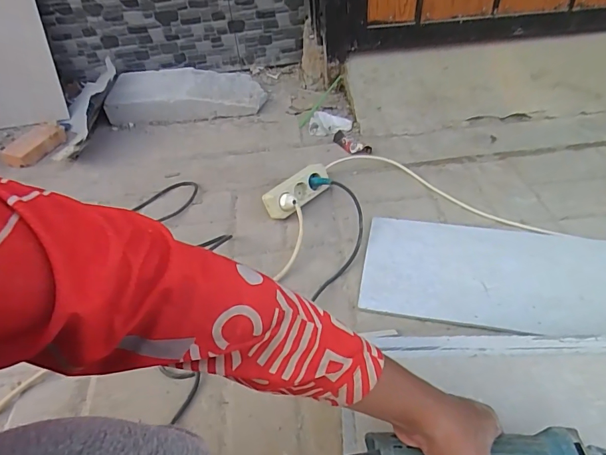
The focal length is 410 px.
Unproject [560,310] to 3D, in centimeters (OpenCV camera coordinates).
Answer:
(41.0, 13.2, 65.7)

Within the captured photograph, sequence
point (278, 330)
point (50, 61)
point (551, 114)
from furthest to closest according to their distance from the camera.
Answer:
1. point (50, 61)
2. point (551, 114)
3. point (278, 330)

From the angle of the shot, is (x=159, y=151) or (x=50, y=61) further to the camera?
(x=50, y=61)

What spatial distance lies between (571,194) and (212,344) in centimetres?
86.5

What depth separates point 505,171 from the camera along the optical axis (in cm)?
94.5

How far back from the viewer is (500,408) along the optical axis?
0.490 m

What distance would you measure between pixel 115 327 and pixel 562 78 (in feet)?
4.448

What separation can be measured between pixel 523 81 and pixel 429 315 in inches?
33.94

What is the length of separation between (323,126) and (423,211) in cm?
40.1

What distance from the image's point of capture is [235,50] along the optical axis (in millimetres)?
1385

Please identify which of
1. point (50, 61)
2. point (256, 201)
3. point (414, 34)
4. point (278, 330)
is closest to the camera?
point (278, 330)

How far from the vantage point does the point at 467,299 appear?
26.66 inches

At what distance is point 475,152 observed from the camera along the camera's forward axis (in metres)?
1.006

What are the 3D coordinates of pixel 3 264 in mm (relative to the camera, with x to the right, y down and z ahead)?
(-157, 19, 216)

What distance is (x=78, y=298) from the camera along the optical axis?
23.9cm

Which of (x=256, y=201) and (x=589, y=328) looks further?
(x=256, y=201)

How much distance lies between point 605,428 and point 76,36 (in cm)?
161.3

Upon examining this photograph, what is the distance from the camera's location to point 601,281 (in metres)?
0.691

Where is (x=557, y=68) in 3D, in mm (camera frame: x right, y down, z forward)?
(739, -461, 1197)

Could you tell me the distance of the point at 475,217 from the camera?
827 millimetres

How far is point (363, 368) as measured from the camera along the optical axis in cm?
34.3

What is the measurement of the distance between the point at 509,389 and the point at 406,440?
0.655ft
